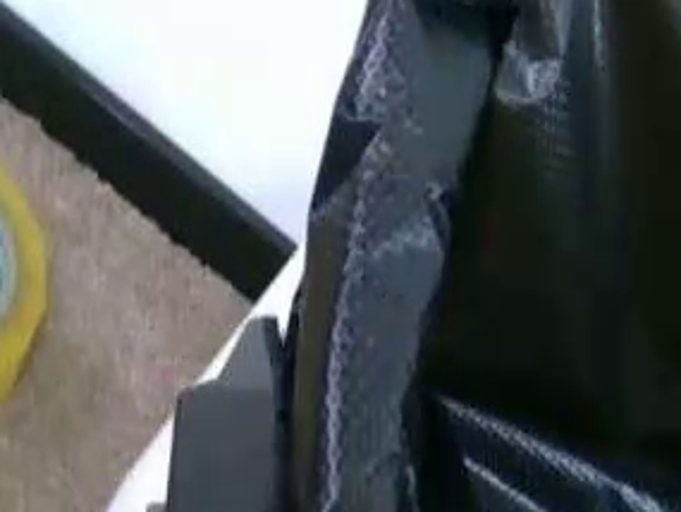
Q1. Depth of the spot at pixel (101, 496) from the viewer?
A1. Somewhere near 0.418 m.

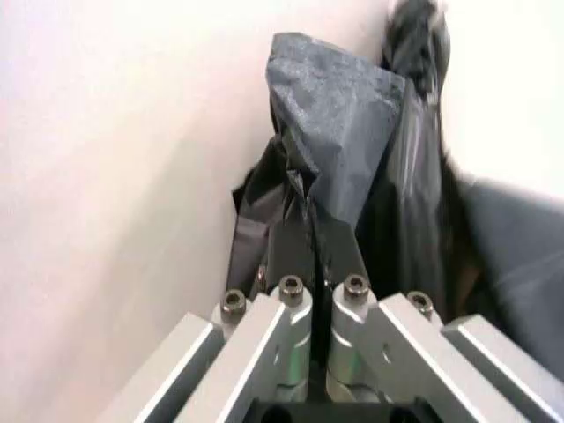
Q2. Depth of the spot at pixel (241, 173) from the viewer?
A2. Somewhere near 0.268 m.

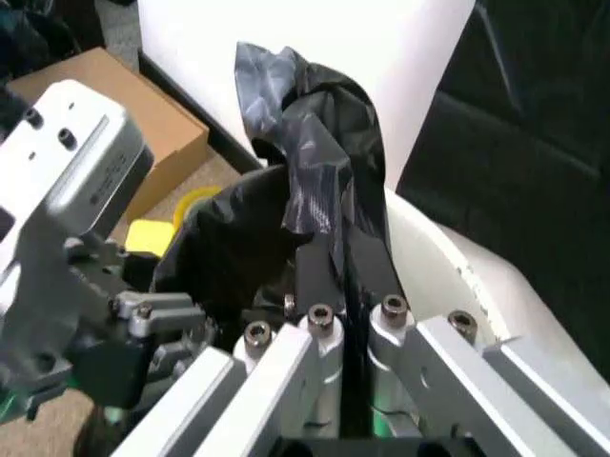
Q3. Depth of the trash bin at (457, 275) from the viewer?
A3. Somewhere near 0.260 m.

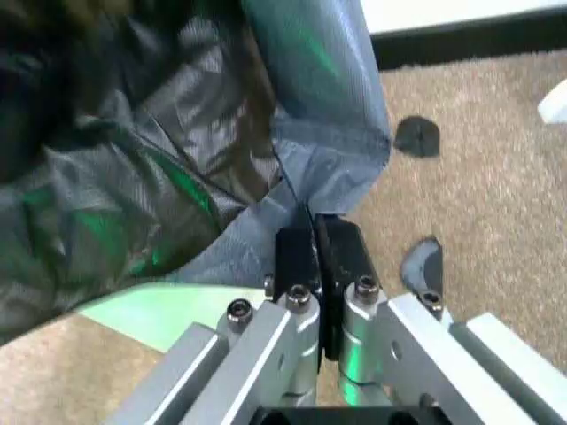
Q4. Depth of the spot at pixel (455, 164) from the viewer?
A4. Somewhere near 0.401 m.

